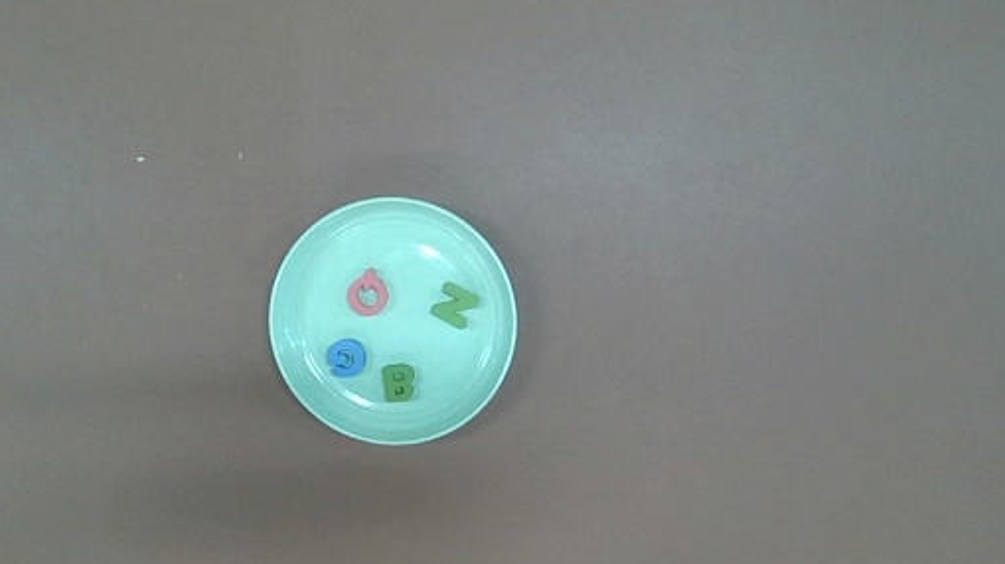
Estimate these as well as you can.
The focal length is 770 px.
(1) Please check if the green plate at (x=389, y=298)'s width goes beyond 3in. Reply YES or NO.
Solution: YES.
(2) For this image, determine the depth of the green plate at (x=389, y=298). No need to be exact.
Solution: About 63cm from the camera.
